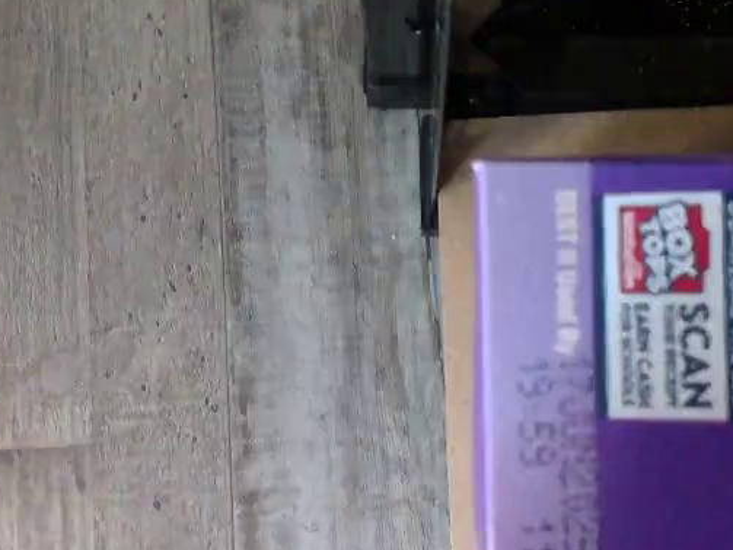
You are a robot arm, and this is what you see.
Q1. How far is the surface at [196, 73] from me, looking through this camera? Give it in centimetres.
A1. Approximately 38.1 centimetres.

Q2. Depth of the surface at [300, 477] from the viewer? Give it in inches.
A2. Roughly 14.4 inches from the viewpoint.

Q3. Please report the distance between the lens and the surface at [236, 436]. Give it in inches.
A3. Depth: 14.5 inches.

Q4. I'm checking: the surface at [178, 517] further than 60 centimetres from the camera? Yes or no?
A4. no

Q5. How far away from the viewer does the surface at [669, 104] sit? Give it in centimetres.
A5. Close to 28.9 centimetres.

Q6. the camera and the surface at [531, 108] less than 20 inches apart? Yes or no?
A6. yes

